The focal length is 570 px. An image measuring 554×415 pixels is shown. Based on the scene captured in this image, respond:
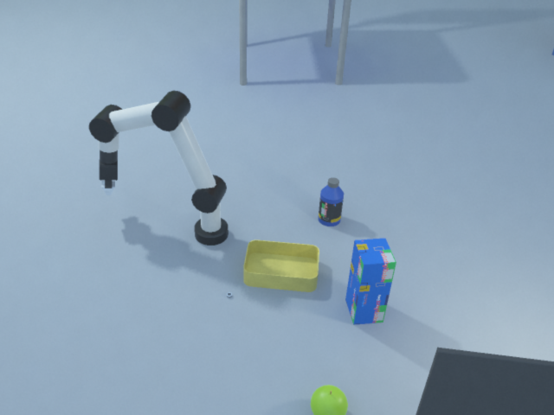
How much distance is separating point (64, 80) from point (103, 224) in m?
0.97

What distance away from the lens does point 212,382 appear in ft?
3.87

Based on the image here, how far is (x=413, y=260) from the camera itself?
1.49 m

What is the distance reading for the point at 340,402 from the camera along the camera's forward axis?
1.09 metres

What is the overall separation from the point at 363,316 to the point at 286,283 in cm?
20.1

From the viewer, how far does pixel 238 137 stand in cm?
195.4

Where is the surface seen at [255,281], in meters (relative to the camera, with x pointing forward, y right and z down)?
(1.388, -0.052, 0.180)

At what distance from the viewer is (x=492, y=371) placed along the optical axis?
29.64 inches

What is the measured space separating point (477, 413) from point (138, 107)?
974 millimetres

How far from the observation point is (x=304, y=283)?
1375 mm

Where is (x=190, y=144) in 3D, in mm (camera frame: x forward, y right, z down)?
(1359, -207, -151)

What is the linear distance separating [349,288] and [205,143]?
816 mm

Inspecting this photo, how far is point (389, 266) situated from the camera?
1214 mm

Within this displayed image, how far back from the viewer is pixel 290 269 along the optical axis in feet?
4.75

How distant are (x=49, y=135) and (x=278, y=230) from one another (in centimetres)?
92.5

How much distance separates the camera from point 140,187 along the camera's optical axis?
5.612ft

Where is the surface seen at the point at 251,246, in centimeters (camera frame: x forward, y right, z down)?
(147.3, -6.6, 10.2)

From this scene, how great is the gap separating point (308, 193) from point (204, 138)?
0.45m
